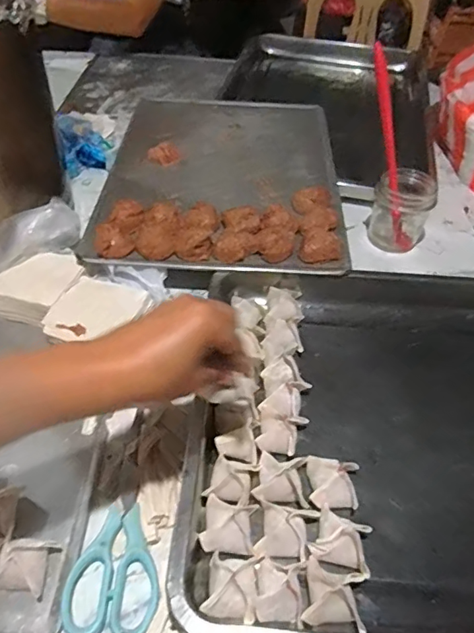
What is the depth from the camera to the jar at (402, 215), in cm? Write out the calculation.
Edges: (400, 167), (400, 253)
Real size across the view ≈ 11.8 cm
Apparent size = 253 − 167 = 86 px
Focal length ≈ 490 px
Depth = focal length × real size / apparent size = 490 × 11.8 / 86 = 67.2 cm
